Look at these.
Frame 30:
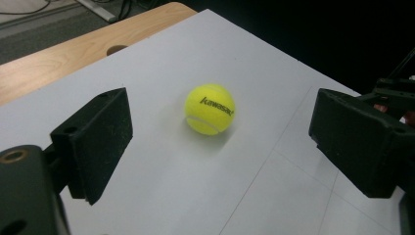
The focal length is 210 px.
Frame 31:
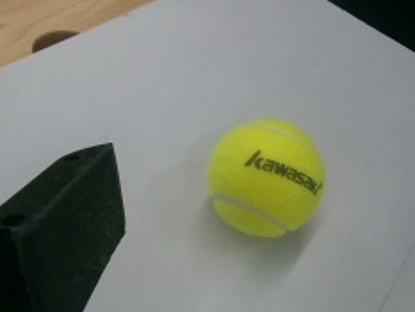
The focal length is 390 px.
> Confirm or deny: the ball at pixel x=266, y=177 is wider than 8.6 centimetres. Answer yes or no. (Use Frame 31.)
No
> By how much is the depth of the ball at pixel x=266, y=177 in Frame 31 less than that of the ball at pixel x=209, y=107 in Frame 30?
5.9 centimetres
